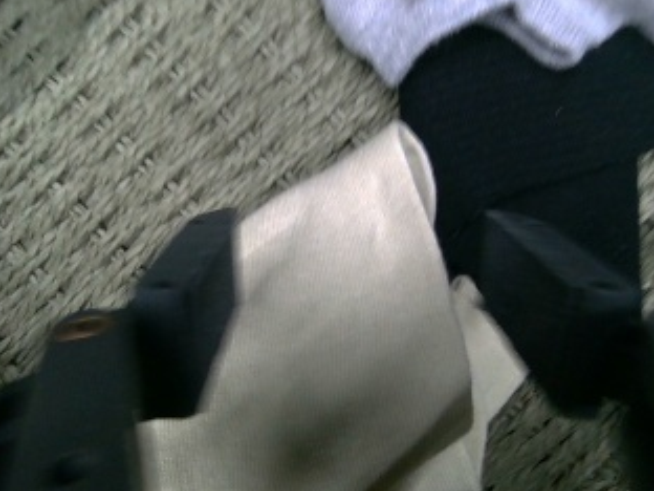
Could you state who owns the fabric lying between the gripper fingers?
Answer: The photo does not show who owns that fabric, so I cannot tell.
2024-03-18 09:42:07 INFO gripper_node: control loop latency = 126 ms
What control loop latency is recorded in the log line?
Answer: 126 ms
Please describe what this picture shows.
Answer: The picture shows a close view of a gripper's dark fingers on either side of a beige cloth, with black and pale cloths nearby on a coarse woven surface.
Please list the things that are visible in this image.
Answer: Visible are a beige cloth, a black cloth, a pale grey or lavender cloth, a woven surface and dark gripper fingers.
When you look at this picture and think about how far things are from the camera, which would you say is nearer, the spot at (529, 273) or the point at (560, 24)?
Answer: The spot at (529, 273).
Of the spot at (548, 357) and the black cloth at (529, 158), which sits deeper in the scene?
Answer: The black cloth at (529, 158).
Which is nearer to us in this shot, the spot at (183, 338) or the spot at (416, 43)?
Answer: The spot at (183, 338).
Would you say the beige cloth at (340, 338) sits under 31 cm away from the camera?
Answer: Yes.
